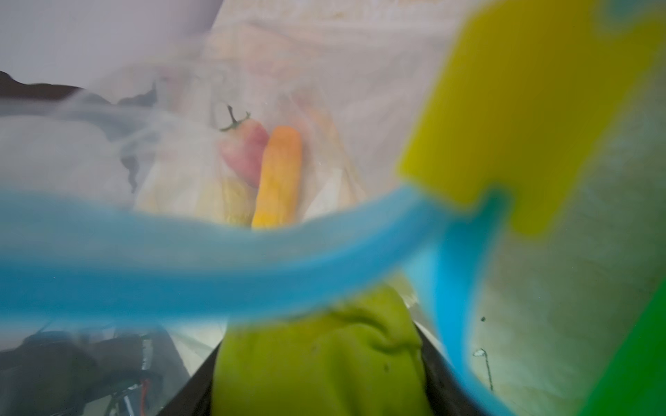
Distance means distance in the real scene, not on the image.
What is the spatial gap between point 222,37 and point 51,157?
1.249 ft

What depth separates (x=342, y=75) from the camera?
0.879ft

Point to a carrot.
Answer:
(279, 176)

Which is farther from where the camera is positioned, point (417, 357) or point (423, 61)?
point (423, 61)

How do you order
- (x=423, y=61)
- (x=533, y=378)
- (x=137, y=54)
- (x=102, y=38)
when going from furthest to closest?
(x=137, y=54) > (x=102, y=38) > (x=423, y=61) > (x=533, y=378)

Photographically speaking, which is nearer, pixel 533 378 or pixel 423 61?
pixel 533 378

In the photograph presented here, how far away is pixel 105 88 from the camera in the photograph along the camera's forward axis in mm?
439

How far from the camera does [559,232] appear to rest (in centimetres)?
15.1

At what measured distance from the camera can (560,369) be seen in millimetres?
138

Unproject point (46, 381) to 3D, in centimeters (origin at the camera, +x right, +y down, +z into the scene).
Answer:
(-27.6, 17.3, 23.3)

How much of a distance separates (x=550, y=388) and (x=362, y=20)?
0.34m

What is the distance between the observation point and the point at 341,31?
283mm

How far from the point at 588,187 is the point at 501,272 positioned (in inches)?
2.82

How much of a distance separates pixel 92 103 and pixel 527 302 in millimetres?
673

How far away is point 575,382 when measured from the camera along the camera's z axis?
0.13m

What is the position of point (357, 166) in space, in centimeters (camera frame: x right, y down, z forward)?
(3.4, -2.9, 23.5)

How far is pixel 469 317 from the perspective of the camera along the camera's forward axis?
0.546 feet

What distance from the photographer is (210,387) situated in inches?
2.44
